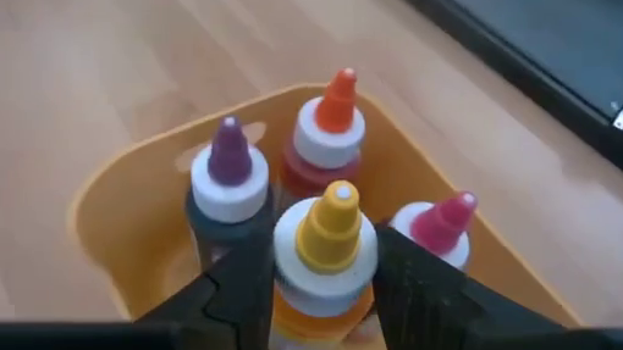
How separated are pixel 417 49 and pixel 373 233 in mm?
295

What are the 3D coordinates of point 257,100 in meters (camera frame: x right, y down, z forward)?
(-0.026, -0.035, 0.187)

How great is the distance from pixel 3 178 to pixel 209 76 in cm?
15.0

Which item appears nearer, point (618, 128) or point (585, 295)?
point (585, 295)

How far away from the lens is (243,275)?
0.070 m

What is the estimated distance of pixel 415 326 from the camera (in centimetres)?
7.9

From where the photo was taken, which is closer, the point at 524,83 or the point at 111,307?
the point at 111,307

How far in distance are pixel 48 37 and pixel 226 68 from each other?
14.0cm

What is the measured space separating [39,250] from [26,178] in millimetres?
50

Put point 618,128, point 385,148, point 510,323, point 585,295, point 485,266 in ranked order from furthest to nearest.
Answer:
point 618,128, point 585,295, point 385,148, point 485,266, point 510,323

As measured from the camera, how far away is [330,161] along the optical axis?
0.161 metres

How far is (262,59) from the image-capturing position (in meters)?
0.316

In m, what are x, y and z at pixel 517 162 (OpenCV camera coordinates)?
(0.149, -0.009, 0.296)

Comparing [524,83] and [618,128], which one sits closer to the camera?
[618,128]

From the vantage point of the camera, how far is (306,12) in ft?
1.176

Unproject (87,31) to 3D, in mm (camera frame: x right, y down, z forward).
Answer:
(-178, -115, 303)

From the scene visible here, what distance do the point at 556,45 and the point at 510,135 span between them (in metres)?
1.414

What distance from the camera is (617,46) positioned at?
1.501 m

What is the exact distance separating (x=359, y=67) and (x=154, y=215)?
0.692 feet

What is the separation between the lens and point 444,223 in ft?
0.409

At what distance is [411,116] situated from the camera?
306 millimetres

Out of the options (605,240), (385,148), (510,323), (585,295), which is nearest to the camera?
(510,323)

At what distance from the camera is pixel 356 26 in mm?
359
